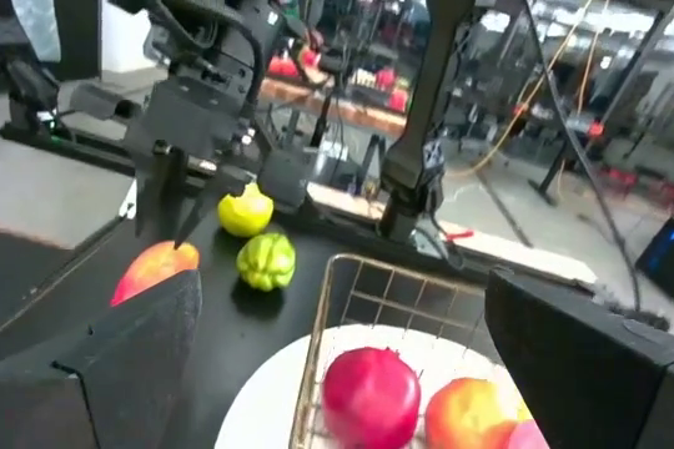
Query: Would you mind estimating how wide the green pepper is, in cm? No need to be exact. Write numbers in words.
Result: six centimetres
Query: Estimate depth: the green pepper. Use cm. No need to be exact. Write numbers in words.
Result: forty-four centimetres
